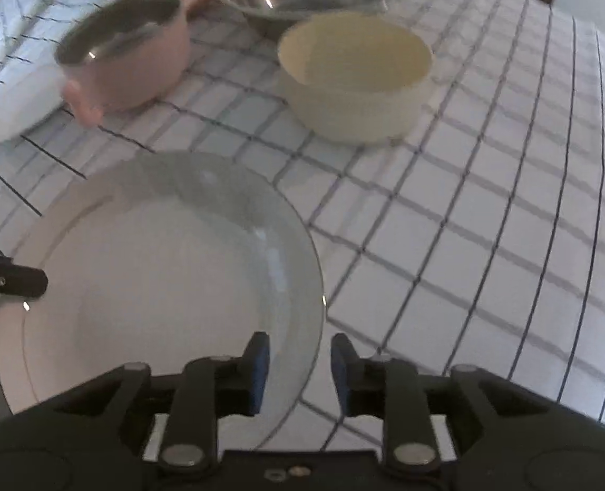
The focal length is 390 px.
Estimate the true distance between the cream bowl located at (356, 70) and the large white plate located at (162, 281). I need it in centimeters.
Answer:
Just about 22.4 centimeters.
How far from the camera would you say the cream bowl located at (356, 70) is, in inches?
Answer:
Depth: 11.9 inches.
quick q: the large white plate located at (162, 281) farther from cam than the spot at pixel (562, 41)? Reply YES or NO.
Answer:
NO
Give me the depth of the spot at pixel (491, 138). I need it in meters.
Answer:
I'd say 0.286 meters.
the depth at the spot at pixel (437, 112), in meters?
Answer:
Maybe 0.300 meters.
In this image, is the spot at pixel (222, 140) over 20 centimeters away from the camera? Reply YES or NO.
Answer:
YES
